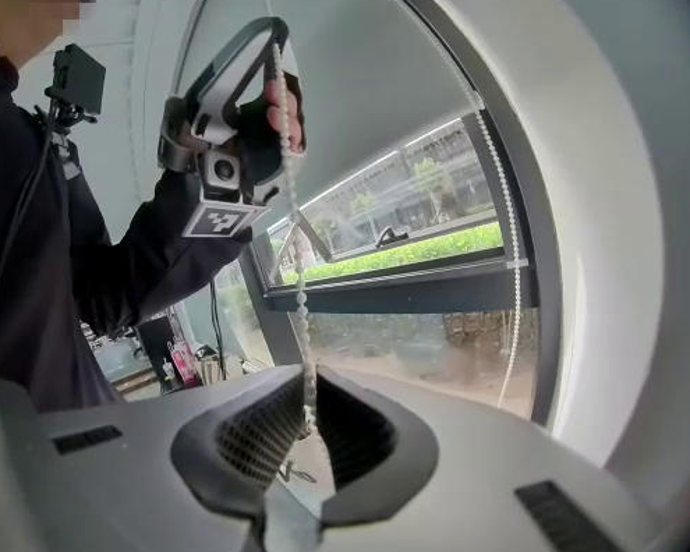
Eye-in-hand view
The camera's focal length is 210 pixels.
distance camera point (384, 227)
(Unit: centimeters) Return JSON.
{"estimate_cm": 78.7}
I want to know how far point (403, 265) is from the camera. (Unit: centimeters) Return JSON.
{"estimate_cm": 42.8}
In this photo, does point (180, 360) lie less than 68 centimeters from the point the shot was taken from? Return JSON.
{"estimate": false}
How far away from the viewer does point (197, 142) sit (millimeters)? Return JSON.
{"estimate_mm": 130}
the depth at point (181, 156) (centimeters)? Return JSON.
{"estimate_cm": 12.9}
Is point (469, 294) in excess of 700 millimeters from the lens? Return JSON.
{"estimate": false}
